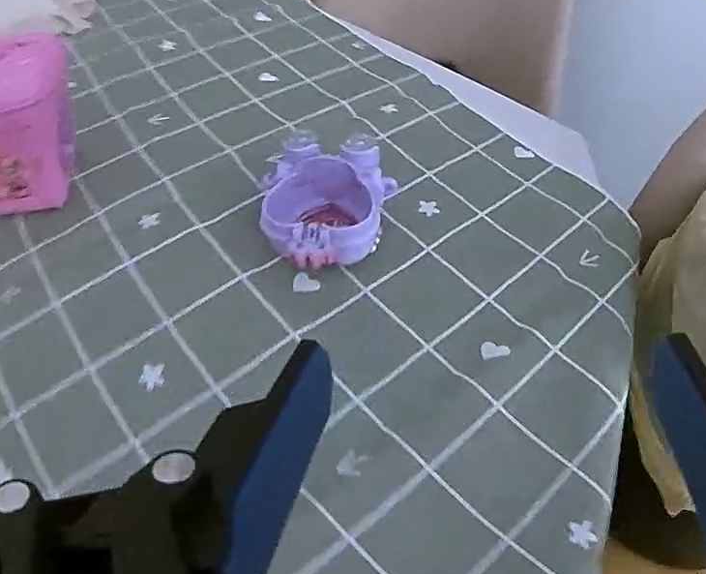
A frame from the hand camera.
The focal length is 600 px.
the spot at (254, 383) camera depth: 28.9cm
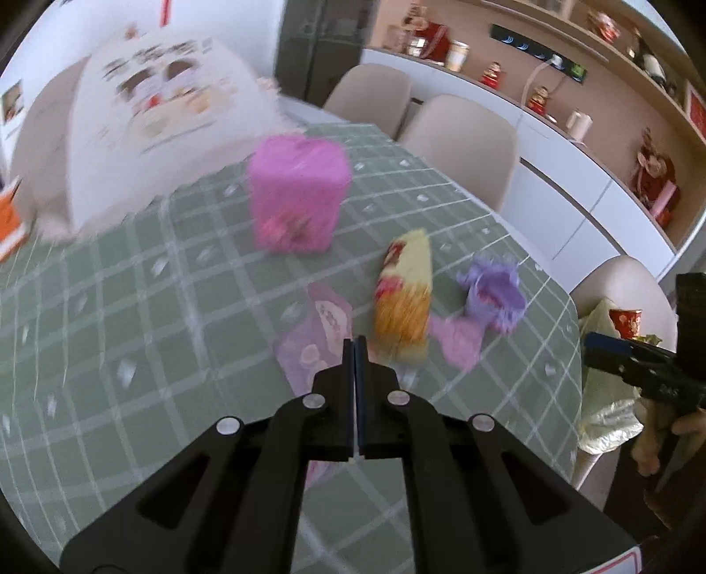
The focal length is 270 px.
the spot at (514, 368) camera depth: 22.1cm
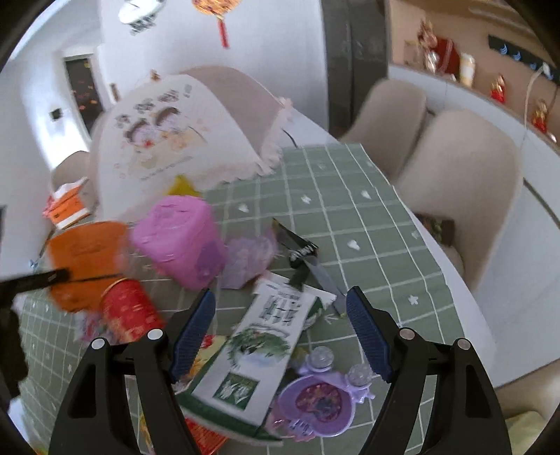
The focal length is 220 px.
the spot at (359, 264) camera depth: 25.1cm
